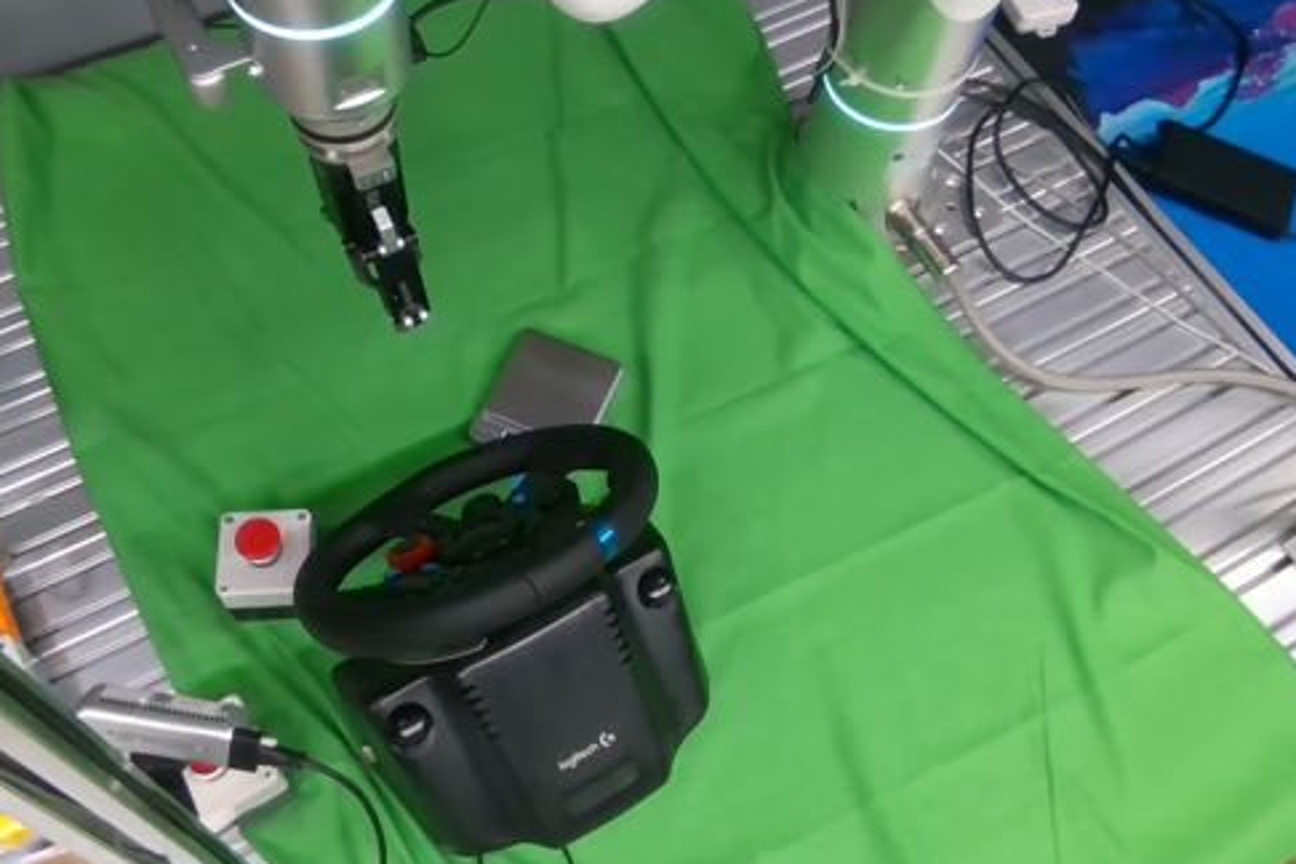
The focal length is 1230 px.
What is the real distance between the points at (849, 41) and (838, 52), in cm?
2.2
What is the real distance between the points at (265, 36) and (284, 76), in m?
0.028
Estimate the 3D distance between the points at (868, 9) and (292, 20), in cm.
52.3
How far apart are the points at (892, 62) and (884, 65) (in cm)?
0.8
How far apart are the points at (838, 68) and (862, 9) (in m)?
0.067
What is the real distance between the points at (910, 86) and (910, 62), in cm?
2.8
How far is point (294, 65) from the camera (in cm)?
69.9
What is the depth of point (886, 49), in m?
1.003
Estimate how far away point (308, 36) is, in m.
0.677
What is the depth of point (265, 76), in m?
0.723
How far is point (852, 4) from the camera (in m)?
1.015
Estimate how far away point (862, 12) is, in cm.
100.2
